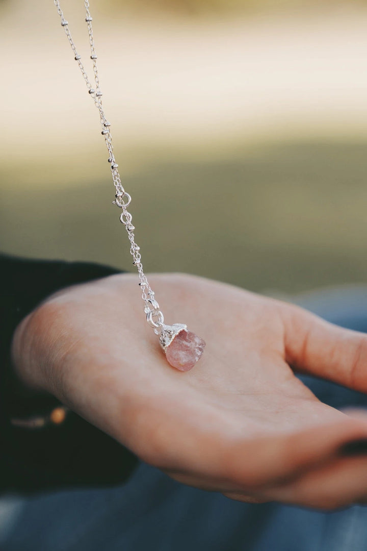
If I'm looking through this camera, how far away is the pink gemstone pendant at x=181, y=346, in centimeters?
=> Its depth is about 22.9 cm.
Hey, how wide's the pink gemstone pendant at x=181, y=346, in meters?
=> The pink gemstone pendant at x=181, y=346: about 0.012 m.
